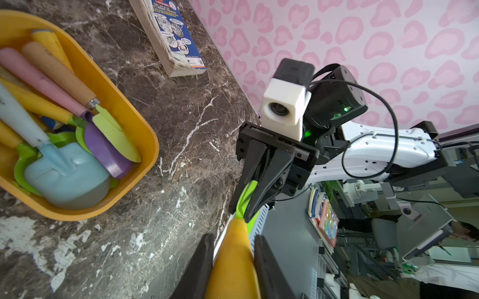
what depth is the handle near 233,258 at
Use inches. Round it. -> about 3 inches
